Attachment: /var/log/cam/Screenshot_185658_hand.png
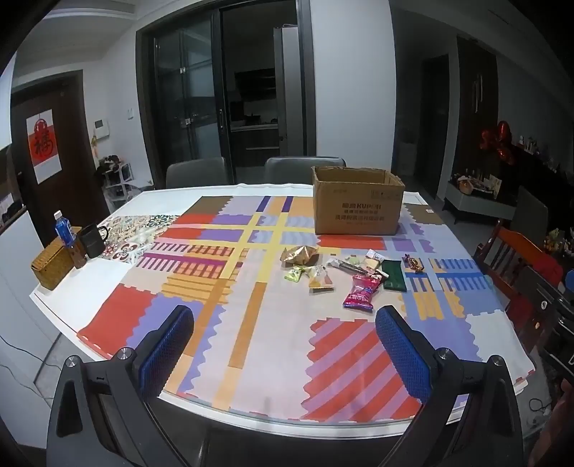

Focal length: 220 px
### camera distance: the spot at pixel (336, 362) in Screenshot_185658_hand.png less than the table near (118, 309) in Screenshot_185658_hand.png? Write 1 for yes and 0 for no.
1

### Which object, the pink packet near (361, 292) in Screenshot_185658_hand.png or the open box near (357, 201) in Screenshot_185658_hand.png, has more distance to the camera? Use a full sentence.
Of the pair the pink packet near (361, 292) in Screenshot_185658_hand.png and the open box near (357, 201) in Screenshot_185658_hand.png, the one farther out is the open box.

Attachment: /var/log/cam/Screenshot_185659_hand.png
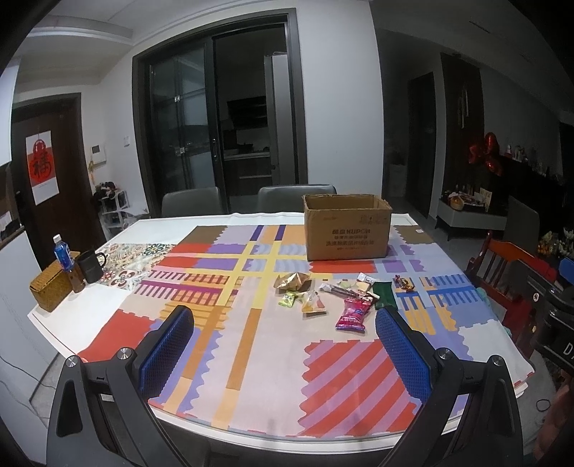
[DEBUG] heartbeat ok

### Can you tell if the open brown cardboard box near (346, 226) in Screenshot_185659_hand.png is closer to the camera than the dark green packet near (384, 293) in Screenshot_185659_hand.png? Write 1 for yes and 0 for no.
0

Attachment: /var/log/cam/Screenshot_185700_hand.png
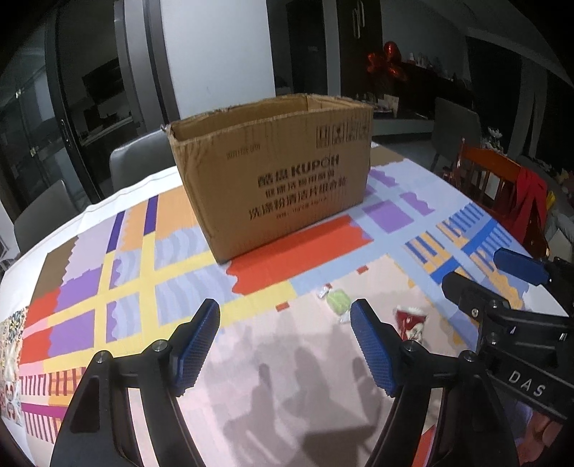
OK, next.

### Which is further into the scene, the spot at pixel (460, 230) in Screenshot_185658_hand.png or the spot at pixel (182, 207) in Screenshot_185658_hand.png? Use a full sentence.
For the spot at pixel (460, 230) in Screenshot_185658_hand.png versus the spot at pixel (182, 207) in Screenshot_185658_hand.png, the deeper object is the spot at pixel (460, 230) in Screenshot_185658_hand.png.

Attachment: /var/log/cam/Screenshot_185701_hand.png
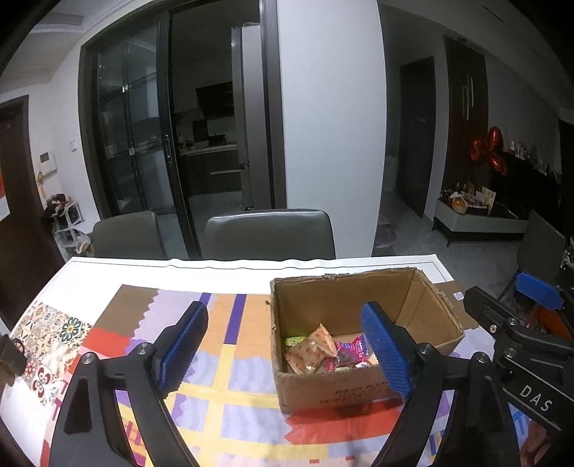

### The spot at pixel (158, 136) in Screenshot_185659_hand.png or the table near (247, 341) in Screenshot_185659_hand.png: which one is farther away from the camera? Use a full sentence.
Of the spot at pixel (158, 136) in Screenshot_185659_hand.png and the table near (247, 341) in Screenshot_185659_hand.png, the one with the larger depth is the spot at pixel (158, 136) in Screenshot_185659_hand.png.

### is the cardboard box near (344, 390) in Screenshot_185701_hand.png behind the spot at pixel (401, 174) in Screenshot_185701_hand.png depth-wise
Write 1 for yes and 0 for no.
0

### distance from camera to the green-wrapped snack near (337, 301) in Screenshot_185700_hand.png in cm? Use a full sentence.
From the lens, the green-wrapped snack near (337, 301) in Screenshot_185700_hand.png is about 20.7 centimeters away.

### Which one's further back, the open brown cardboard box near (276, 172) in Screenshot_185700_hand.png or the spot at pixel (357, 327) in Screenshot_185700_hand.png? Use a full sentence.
Between the open brown cardboard box near (276, 172) in Screenshot_185700_hand.png and the spot at pixel (357, 327) in Screenshot_185700_hand.png, the object deeper in the scene is the open brown cardboard box near (276, 172) in Screenshot_185700_hand.png.

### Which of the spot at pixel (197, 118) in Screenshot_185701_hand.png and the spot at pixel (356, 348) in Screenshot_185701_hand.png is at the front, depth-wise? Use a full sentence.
The spot at pixel (197, 118) in Screenshot_185701_hand.png and the spot at pixel (356, 348) in Screenshot_185701_hand.png differ in depth, and the closer of them is the spot at pixel (356, 348) in Screenshot_185701_hand.png.

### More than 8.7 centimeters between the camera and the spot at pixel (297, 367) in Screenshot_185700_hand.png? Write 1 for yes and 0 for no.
1

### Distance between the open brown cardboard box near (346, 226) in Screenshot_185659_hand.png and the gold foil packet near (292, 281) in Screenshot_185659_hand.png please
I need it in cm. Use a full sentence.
The real-world distance between the open brown cardboard box near (346, 226) in Screenshot_185659_hand.png and the gold foil packet near (292, 281) in Screenshot_185659_hand.png is approximately 20.4 centimeters.

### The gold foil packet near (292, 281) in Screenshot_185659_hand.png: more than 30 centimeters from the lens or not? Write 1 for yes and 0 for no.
1

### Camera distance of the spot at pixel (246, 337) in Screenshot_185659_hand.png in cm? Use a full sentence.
The distance between the camera and the spot at pixel (246, 337) in Screenshot_185659_hand.png comes out to 39.8 centimeters.

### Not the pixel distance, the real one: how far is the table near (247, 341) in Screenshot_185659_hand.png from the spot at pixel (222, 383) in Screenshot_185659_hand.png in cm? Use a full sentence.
The 3D distance between the table near (247, 341) in Screenshot_185659_hand.png and the spot at pixel (222, 383) in Screenshot_185659_hand.png comes to 10.1 centimeters.

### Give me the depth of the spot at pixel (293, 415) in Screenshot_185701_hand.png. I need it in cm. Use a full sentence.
Relative to the camera, the spot at pixel (293, 415) in Screenshot_185701_hand.png sits at a depth of 25.9 centimeters.

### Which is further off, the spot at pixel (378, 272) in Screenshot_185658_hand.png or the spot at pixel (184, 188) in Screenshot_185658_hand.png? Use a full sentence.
Of the spot at pixel (378, 272) in Screenshot_185658_hand.png and the spot at pixel (184, 188) in Screenshot_185658_hand.png, the more remote from the camera is the spot at pixel (184, 188) in Screenshot_185658_hand.png.

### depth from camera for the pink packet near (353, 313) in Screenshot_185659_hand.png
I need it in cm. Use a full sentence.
Measured from the camera, the pink packet near (353, 313) in Screenshot_185659_hand.png is 40.4 centimeters away.

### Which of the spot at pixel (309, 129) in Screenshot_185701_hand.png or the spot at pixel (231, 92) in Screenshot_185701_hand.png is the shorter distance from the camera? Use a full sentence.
In the comparison between the spot at pixel (309, 129) in Screenshot_185701_hand.png and the spot at pixel (231, 92) in Screenshot_185701_hand.png, the closer to the camera is the spot at pixel (309, 129) in Screenshot_185701_hand.png.

